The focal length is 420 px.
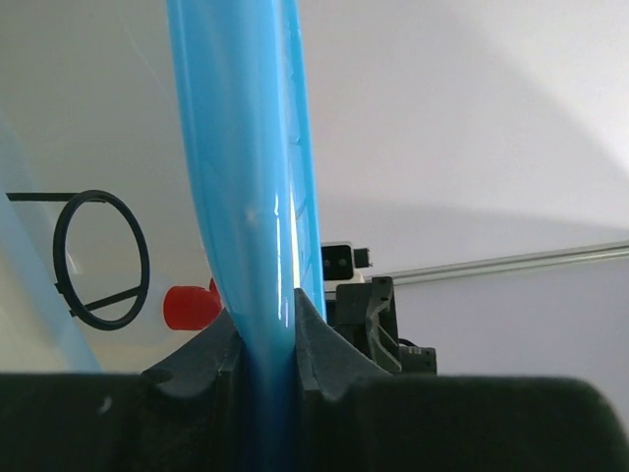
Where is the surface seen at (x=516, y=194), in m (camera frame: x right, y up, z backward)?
(0.397, 0.082, -0.870)

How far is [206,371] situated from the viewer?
7.5 cm

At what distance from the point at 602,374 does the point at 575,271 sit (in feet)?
0.771

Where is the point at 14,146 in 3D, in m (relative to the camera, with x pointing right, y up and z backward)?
(-0.247, 0.074, -0.325)

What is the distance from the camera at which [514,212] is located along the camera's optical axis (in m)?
0.921

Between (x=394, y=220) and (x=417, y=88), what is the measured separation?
33.1 centimetres

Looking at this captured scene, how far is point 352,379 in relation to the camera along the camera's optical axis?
0.073m

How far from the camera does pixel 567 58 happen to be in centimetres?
63.0

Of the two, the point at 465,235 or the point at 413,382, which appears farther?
the point at 465,235

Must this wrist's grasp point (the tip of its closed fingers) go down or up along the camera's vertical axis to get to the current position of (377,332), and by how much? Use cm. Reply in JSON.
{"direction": "down", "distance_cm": 6.9}

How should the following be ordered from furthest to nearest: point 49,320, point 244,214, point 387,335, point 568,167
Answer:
point 568,167, point 387,335, point 49,320, point 244,214

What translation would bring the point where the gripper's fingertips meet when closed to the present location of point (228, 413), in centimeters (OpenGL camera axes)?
(0.2, -0.7, 8.5)

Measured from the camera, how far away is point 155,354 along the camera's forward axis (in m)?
0.330

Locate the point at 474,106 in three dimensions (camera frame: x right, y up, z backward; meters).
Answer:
(0.249, 0.203, -0.687)

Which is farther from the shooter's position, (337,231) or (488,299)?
(488,299)

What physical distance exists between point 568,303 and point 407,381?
1128 mm

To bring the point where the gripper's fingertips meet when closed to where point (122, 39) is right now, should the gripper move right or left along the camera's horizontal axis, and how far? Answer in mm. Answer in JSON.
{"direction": "left", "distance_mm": 124}

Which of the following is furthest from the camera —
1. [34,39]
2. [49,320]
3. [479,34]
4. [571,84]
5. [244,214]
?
[571,84]

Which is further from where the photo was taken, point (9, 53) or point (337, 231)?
point (337, 231)

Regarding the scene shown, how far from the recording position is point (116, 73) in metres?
0.304

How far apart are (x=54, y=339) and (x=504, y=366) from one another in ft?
3.281

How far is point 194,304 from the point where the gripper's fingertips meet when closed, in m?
0.176

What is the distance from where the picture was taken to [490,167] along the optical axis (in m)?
0.805

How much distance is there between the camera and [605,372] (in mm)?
912

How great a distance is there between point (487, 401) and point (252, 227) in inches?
2.57

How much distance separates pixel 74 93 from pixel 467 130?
60.8 centimetres

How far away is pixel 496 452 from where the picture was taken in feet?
0.103
